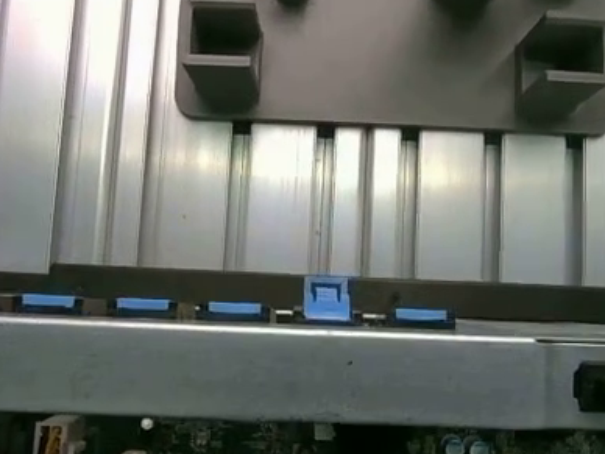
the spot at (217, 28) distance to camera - 265 mm
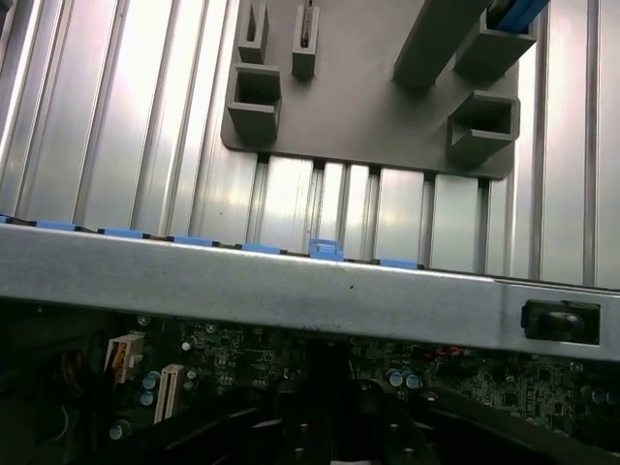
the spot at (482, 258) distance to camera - 264 mm
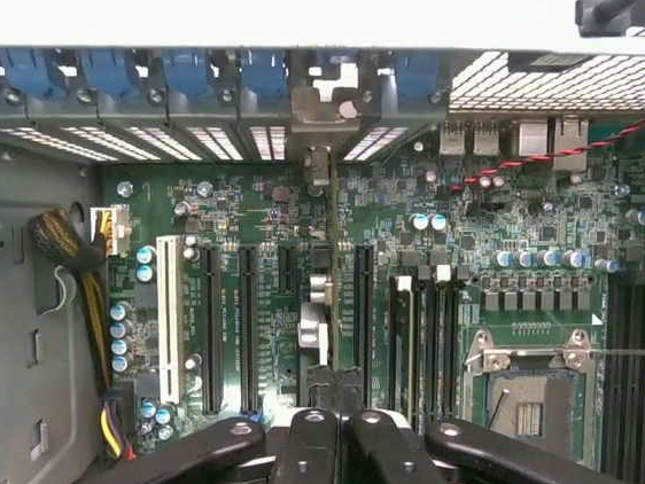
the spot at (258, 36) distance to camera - 89 mm
